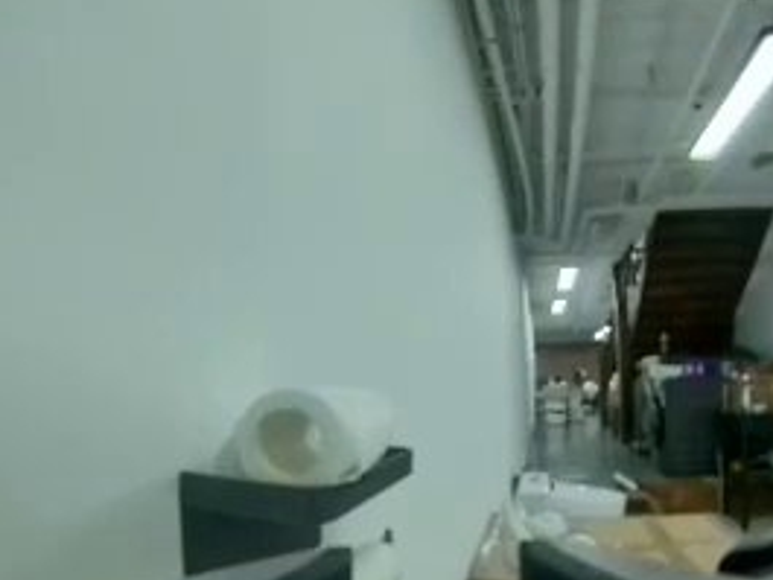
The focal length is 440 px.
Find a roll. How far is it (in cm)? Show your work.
Location: (307, 438)
Edge pixels: (310, 389), (310, 485)
Span in pixels = 485 - 389 = 96 px
True span ~ 5.2 cm
Distance from the camera = focal length * true span / span in pixels = 440 * 5.2 / 96 = 23.8 cm
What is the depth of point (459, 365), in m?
1.086
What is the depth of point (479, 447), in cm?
136.9
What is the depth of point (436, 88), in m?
0.977
